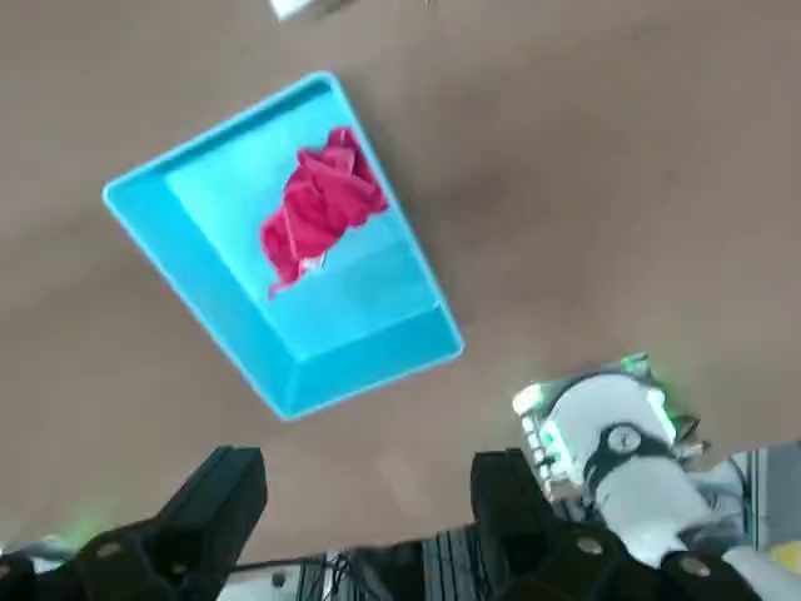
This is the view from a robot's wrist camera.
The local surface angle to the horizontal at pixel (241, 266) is 2°.
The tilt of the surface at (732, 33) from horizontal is 0°.
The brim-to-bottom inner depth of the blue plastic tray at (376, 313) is 100 millimeters.
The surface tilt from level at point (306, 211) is 5°.
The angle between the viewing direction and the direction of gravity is 30°.
